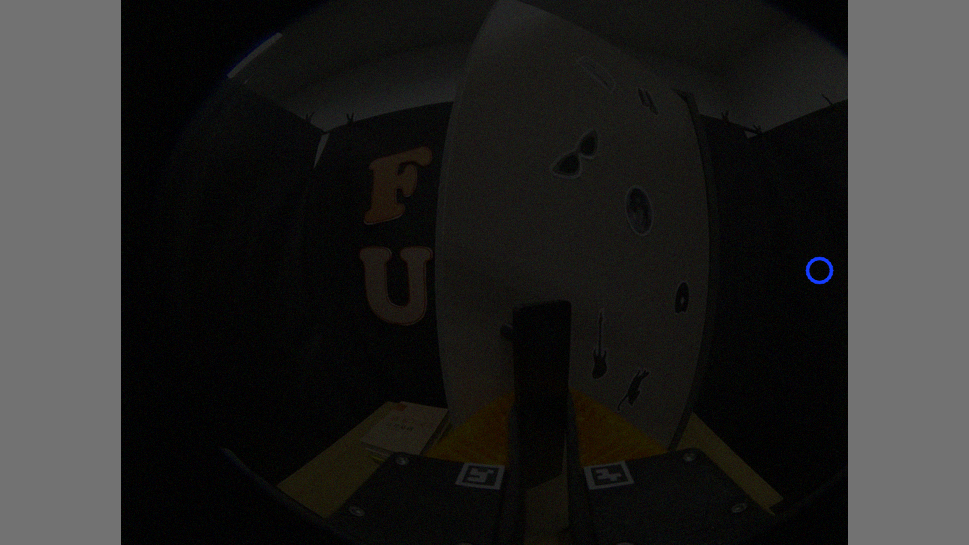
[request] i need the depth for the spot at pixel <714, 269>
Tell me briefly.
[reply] The spot at pixel <714, 269> sits about 26.7 cm away.
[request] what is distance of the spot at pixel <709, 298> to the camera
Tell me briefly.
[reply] Around 27.0 cm.
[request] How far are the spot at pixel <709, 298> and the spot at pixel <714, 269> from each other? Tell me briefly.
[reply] Roughly 4.6 cm in a straight line.
